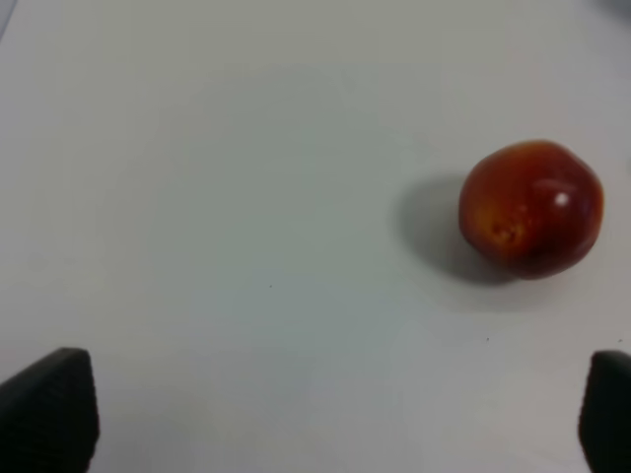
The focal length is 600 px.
The distance between the lens and the surface at (182, 238) is 37 centimetres.
The surface at (410, 356) appears at a camera distance of 34 centimetres.
The scene depth at the surface at (515, 130) is 41 centimetres.
The surface at (280, 182) appears at a camera distance of 39 centimetres.
Relative to the camera, the surface at (512, 122) sits at a depth of 41 centimetres.
Along the camera's viewing axis, the surface at (125, 258) is 37 centimetres out.
